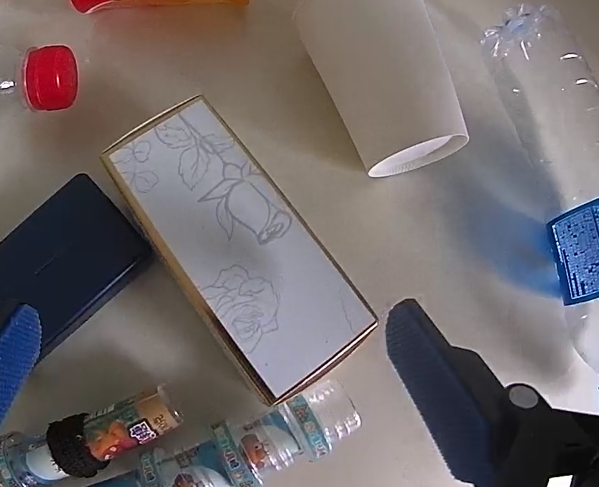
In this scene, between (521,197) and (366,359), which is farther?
(521,197)

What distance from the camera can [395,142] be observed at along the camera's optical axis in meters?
0.173

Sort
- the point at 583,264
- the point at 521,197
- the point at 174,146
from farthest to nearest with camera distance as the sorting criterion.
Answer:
the point at 521,197, the point at 583,264, the point at 174,146

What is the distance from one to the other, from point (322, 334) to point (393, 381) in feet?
0.228

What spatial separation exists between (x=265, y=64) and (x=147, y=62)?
0.212 ft

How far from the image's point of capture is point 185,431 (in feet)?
0.554

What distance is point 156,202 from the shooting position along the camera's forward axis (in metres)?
0.143

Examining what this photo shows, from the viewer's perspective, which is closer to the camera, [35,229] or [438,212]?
[35,229]

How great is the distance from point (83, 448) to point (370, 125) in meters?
0.174

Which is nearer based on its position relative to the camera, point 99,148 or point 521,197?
point 99,148

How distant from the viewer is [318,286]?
0.146 m

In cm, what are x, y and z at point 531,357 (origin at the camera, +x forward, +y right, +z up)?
(20.6, 12.8, -6.3)

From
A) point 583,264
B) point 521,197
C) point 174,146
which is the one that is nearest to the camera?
point 174,146

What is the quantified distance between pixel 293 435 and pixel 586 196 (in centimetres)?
23.3

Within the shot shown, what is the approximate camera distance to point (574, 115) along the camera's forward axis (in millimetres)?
257

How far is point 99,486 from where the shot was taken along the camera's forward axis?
138mm

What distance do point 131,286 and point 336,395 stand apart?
0.098 meters

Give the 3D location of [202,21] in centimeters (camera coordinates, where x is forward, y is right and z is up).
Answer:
(22.2, -5.3, 12.8)

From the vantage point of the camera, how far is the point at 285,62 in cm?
22.3

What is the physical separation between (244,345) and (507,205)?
6.67 inches

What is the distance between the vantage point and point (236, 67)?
21.7cm

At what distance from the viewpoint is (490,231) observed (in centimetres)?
21.9

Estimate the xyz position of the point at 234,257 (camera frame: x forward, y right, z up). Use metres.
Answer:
(0.143, -0.021, -0.005)
